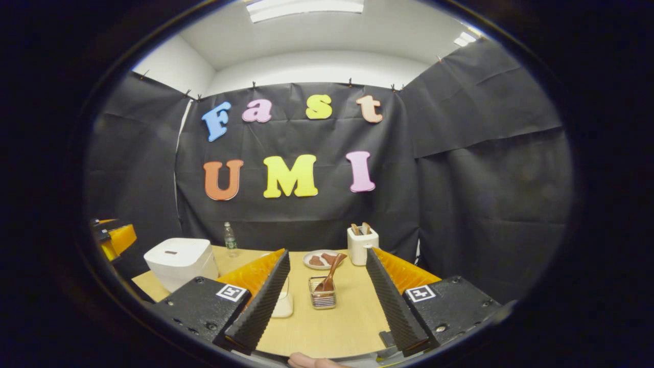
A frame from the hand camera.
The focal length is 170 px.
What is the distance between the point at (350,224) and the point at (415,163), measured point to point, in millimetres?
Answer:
705mm
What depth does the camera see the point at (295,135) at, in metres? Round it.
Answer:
1.09m
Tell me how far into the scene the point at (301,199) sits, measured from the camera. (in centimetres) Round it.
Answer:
105cm
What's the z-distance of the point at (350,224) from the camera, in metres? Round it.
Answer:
1.05m
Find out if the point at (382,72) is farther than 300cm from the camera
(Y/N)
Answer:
N
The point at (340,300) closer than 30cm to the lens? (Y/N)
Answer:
N
